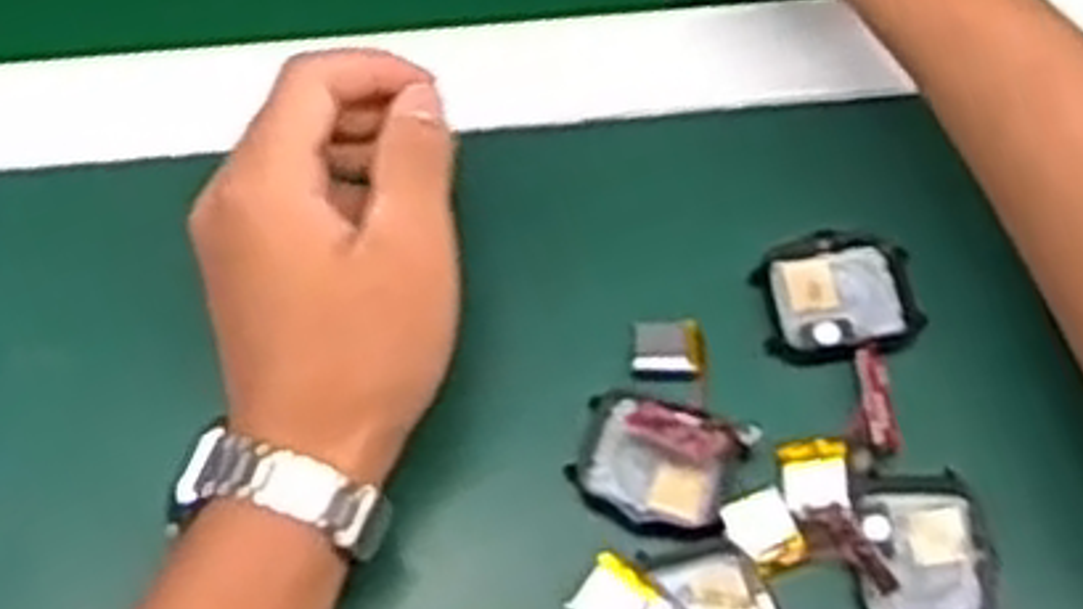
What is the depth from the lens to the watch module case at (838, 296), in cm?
52.5
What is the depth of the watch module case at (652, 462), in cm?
49.5
